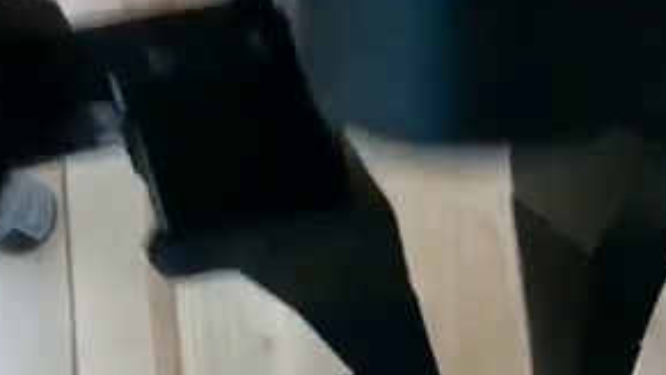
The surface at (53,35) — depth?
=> 10.1 cm
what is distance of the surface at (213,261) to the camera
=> 8.6 cm
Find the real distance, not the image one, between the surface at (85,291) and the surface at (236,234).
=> 25.2 cm
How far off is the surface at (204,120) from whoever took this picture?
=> 8.9 cm
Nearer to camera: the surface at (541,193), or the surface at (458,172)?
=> the surface at (541,193)
